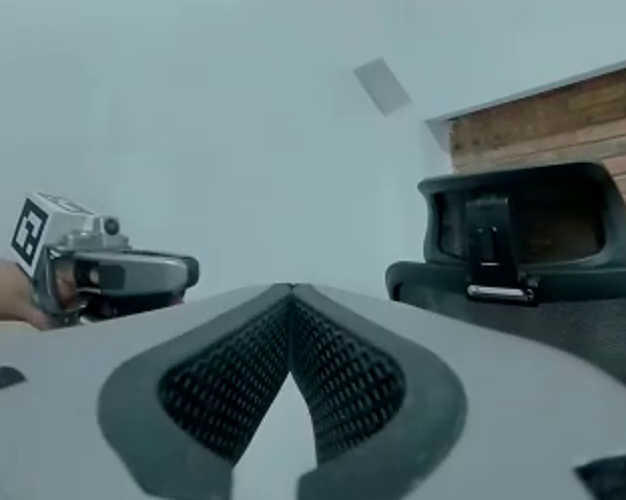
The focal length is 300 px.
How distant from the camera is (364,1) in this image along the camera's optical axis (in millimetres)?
1024

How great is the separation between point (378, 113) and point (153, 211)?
94.7cm

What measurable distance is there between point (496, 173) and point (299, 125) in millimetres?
693

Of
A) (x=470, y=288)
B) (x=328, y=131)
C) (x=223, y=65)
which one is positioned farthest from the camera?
(x=328, y=131)

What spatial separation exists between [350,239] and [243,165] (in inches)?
18.31

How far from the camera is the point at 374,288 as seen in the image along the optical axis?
1166mm

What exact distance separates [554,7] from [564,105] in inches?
13.30

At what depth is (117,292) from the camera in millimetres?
228

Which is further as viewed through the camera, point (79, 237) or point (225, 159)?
point (225, 159)

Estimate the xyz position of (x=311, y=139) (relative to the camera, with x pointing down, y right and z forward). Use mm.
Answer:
(-359, -2, 952)

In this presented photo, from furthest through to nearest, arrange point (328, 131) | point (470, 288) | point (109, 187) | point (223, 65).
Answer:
point (328, 131) → point (223, 65) → point (109, 187) → point (470, 288)

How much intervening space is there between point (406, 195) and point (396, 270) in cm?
65.0

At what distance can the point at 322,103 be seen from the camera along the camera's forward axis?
0.971 metres

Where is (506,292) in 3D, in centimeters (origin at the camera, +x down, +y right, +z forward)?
(7.1, 26.0, 39.5)

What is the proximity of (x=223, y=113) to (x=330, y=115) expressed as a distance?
408 millimetres

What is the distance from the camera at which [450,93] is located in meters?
0.994

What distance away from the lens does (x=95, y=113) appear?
55.7 centimetres

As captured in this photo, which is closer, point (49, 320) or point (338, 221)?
point (49, 320)

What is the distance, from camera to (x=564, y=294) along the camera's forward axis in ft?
1.186

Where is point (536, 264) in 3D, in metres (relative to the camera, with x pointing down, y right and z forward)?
(0.038, 0.304, 0.383)

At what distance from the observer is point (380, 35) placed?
1054 mm

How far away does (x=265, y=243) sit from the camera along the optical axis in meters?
0.876
